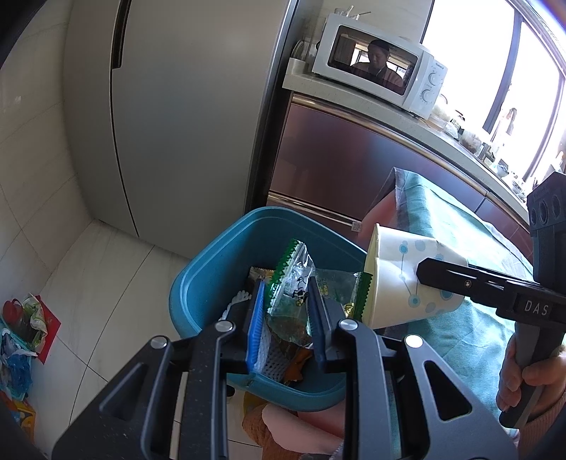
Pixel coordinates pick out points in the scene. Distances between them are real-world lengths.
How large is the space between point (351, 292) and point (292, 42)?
606mm

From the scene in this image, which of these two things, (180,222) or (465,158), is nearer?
(465,158)

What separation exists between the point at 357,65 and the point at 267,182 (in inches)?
19.83

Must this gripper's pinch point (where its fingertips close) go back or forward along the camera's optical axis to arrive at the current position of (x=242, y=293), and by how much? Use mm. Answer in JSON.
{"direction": "forward", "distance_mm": 172}

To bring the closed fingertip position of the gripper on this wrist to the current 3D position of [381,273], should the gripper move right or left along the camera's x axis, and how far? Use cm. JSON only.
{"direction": "right", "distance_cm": 6.4}

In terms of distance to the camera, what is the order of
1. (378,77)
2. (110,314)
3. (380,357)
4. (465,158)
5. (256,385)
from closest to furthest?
1. (380,357)
2. (256,385)
3. (465,158)
4. (378,77)
5. (110,314)

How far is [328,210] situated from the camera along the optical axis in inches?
27.43

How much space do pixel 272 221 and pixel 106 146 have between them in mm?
749

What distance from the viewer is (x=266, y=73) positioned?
0.373 meters

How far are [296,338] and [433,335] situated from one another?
11.4 cm

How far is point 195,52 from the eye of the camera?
1.117ft

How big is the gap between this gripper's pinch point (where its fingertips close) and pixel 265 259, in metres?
0.187

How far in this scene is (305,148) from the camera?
0.571 meters

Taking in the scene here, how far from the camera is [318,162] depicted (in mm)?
591

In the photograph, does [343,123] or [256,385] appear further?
[343,123]

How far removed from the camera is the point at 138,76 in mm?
378

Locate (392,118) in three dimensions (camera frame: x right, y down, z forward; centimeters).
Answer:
(27.3, -28.1, 45.4)

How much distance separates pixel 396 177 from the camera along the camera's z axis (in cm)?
37.2

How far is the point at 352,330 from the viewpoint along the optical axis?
0.242 ft

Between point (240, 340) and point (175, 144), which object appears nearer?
point (240, 340)

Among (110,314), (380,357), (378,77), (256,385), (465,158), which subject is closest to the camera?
(380,357)

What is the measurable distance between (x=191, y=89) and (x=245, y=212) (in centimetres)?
39.4

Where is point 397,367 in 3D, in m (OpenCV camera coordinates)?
(0.042, 0.052, 0.062)

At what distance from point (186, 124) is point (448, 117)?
952mm

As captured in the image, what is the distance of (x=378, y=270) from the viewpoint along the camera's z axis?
0.438 ft

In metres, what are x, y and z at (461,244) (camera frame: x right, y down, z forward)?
(0.253, 0.022, 0.237)

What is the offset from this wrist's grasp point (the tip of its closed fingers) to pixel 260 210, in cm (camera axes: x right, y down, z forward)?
(-2.9, -5.7, 13.2)
